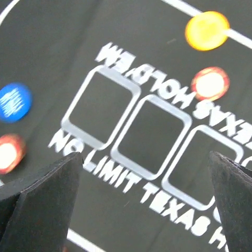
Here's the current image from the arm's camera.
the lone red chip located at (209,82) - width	0.05 m
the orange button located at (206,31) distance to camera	0.30 m
